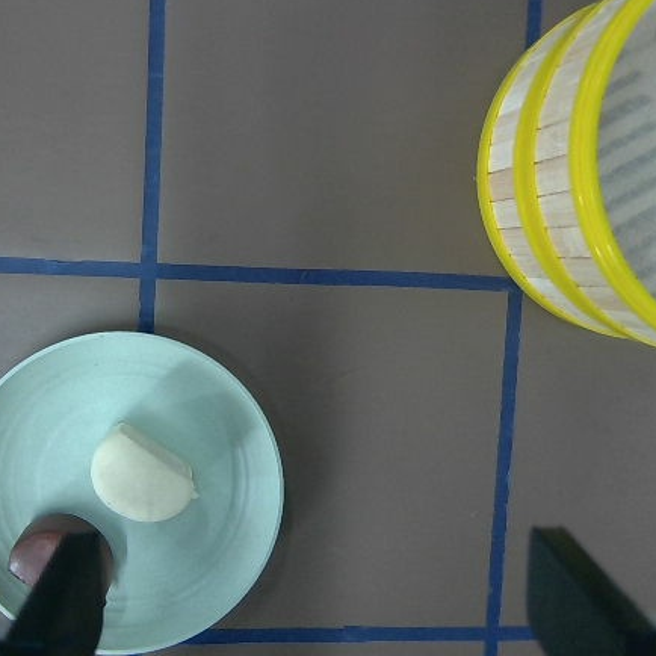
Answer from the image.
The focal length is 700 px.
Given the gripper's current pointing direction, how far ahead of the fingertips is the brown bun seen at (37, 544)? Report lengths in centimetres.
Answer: About 24.1 cm
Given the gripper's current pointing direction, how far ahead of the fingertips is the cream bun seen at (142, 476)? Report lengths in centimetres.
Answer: About 24.7 cm
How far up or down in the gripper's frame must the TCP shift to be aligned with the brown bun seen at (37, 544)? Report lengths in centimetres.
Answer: Down: 11.5 cm
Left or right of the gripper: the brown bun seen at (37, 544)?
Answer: Left
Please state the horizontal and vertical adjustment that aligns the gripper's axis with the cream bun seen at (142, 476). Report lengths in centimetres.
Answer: Left: 7.9 cm, then down: 7.6 cm
